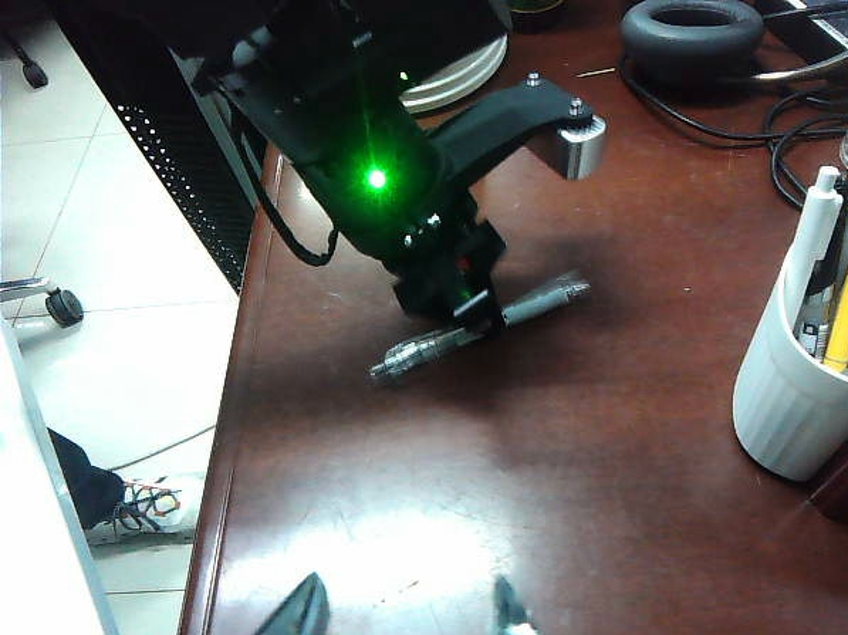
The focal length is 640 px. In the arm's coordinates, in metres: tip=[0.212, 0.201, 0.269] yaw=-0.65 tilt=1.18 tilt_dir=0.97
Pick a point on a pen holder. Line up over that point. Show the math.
Pen holder: at (794, 405)
Going straight down, the gripper lands: below the picture
Error right in the picture ≈ 0.132 m
Error up in the picture ≈ 0.118 m
Picture right, in the arm's axes = (cos(yaw), sin(yaw)) = (cos(-0.65), sin(-0.65)) = (0.796, -0.605)
Picture up, in the arm's axes = (-sin(yaw), cos(yaw)) = (0.605, 0.796)
Move = error right * picture right + error up * picture up = 0.132 * (0.796, -0.605) + 0.118 * (0.605, 0.796) = (0.176, 0.014) m
New position = tip + move = (0.212, 0.201) + (0.176, 0.014) = (0.388, 0.215) m
Distance to move = sqrt(0.176^2 + 0.014^2) = 0.177 m
Lined up before the move (within 0.02 m)? 0.177 >= 0.02, so no
